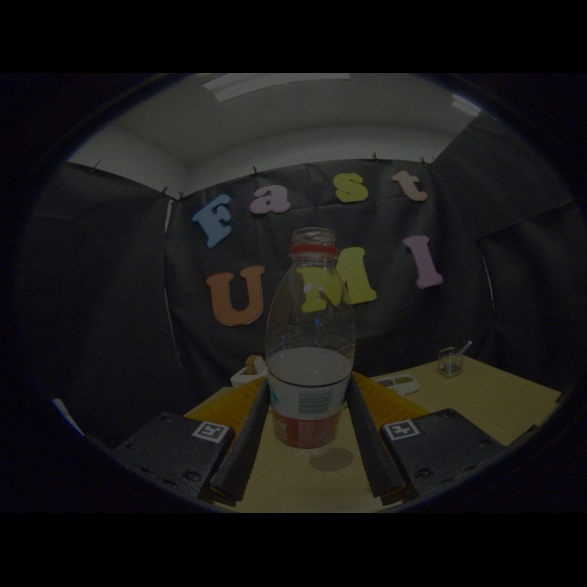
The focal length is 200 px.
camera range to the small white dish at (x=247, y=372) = 65.0 cm
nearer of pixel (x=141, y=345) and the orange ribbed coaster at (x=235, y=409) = the orange ribbed coaster at (x=235, y=409)
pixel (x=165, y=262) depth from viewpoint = 99.6 cm
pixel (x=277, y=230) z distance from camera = 98.8 cm
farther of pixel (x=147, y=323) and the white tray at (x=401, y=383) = pixel (x=147, y=323)
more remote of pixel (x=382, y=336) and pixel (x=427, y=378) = pixel (x=382, y=336)
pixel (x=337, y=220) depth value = 96.3 cm
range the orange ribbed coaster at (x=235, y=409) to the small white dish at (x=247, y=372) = 62.5 cm
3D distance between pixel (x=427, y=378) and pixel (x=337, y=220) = 93.1 cm
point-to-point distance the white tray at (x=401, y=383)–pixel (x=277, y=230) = 97.0 cm
